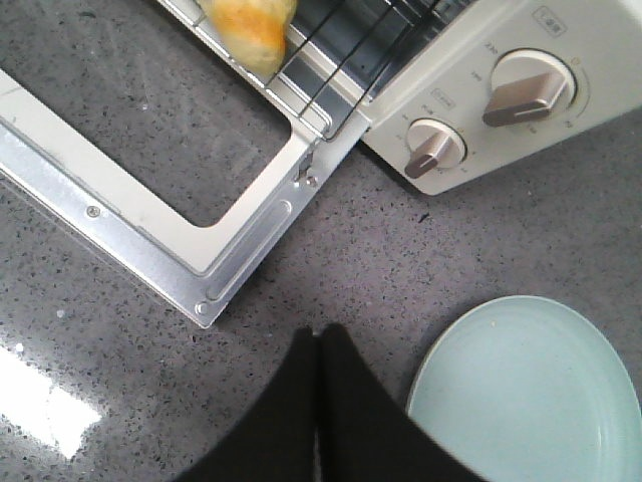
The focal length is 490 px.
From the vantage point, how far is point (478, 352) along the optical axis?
34.9 cm

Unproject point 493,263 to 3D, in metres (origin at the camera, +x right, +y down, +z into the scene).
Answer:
(0.133, 0.026, 0.375)

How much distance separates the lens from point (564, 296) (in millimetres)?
393

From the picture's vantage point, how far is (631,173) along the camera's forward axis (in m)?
0.444

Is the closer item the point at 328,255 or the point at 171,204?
the point at 171,204

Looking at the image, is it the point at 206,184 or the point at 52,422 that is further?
the point at 206,184

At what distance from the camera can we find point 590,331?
36.2 centimetres

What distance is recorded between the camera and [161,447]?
27.6 cm

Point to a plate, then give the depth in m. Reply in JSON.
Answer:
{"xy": [522, 393], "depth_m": 0.356}

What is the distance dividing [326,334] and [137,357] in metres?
0.205

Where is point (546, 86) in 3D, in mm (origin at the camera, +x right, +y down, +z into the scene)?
(93, -58, 202)

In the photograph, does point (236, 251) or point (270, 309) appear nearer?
point (236, 251)

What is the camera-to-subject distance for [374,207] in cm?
35.0

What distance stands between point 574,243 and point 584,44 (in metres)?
0.255

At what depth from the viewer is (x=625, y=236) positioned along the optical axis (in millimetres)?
427

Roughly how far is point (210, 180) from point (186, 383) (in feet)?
0.404

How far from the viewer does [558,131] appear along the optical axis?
8.86 inches

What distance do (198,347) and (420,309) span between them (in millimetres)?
153
